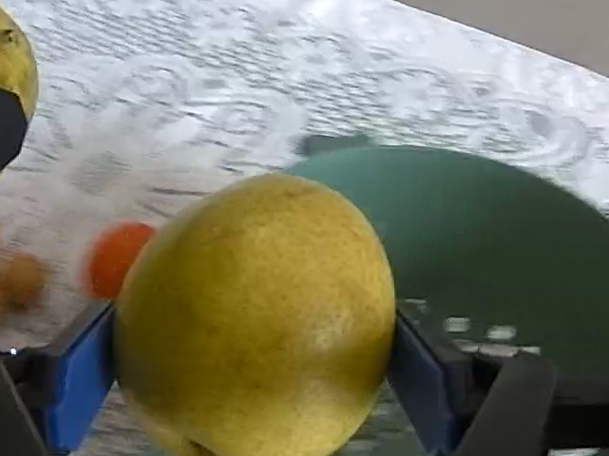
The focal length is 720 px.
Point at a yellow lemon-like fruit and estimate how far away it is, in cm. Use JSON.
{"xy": [252, 340], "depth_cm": 10.9}
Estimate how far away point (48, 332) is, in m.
0.30
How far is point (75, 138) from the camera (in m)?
0.41
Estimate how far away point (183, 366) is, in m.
0.11
